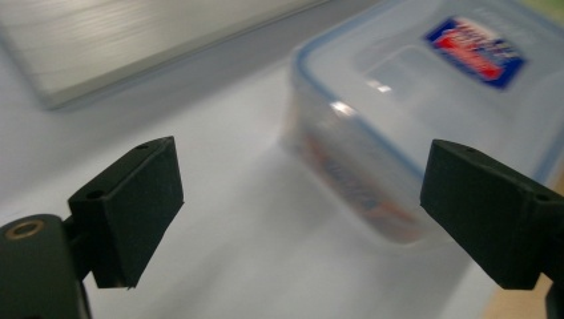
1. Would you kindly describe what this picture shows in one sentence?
A slightly blurry view between two dark gripper jaws shows a clear plastic container with a blue-edged lid and a red and blue label, resting on a pale surface with a flat, light-coloured object at the upper left.
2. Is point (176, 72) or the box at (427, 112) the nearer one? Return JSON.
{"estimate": "box at (427, 112)"}
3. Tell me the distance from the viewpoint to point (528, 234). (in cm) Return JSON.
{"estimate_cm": 6.5}
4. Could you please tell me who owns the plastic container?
I'm sorry, but the photo can't show who owns it.
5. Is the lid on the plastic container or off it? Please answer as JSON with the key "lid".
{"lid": "on"}
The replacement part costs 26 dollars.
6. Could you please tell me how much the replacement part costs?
26 dollars.
